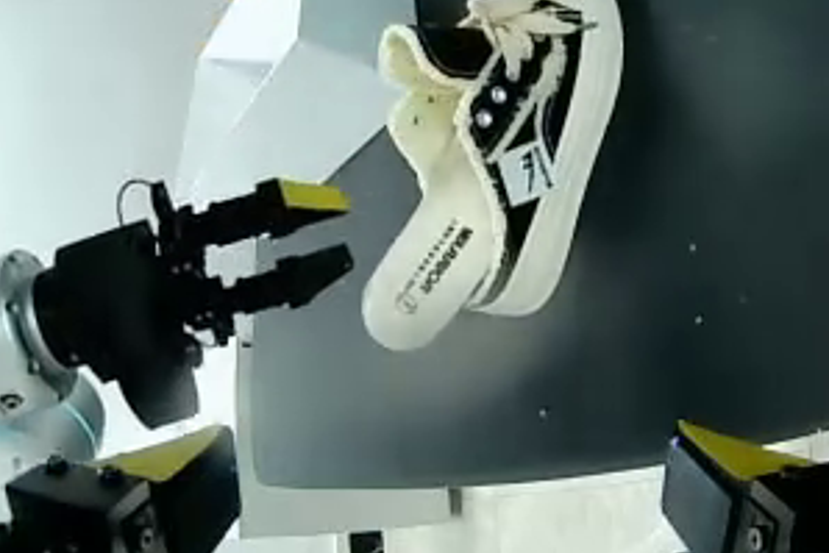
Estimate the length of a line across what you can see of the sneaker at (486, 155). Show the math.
Real span ≈ 12.1 cm
Edge pixels: (401, 150), (593, 162)
Apparent span = √((593 - 401)² + (162 - 150)²) = 192 px
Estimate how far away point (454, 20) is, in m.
0.55
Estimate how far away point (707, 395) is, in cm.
28.6
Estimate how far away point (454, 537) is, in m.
1.40
